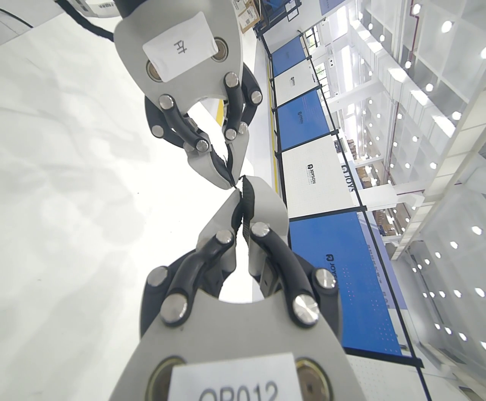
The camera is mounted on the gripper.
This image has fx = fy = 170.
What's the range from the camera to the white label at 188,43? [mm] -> It's about 99 mm away.
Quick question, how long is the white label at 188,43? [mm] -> Roughly 39 mm.
